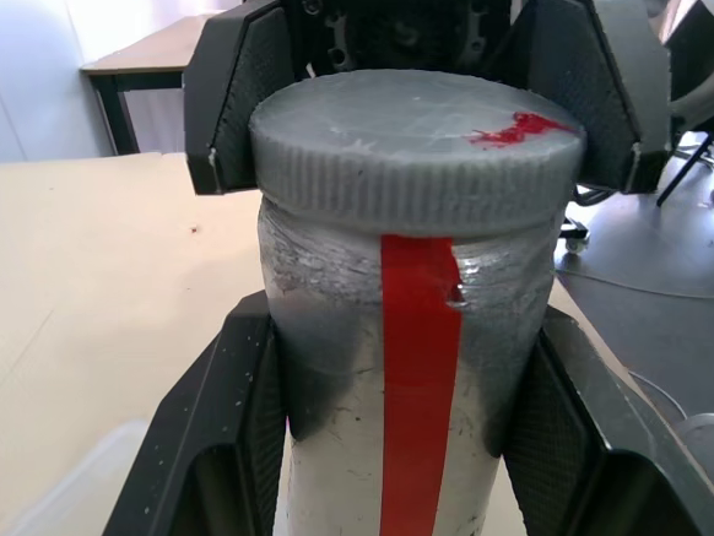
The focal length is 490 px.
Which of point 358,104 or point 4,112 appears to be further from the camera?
point 4,112

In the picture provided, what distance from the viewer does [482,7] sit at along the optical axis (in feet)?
0.360

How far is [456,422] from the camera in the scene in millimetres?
71

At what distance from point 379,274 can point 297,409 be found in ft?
0.105

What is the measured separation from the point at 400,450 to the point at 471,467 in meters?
0.014

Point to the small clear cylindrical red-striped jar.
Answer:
(403,429)

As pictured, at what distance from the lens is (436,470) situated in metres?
0.075

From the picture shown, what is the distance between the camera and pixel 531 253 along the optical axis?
0.208 ft

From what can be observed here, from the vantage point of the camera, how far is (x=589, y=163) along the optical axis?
0.070 m

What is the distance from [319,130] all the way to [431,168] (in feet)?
0.054

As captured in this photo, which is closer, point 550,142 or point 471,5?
point 550,142

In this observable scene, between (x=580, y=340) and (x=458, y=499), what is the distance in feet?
0.111

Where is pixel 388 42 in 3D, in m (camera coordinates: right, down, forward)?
(0.008, -0.054, 0.116)

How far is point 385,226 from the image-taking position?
5.8 cm

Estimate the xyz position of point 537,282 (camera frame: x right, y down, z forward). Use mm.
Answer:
(25, 2, 66)

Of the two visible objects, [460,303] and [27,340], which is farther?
[27,340]

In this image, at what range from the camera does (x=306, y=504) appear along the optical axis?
9.0 centimetres

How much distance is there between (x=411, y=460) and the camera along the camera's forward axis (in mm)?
73
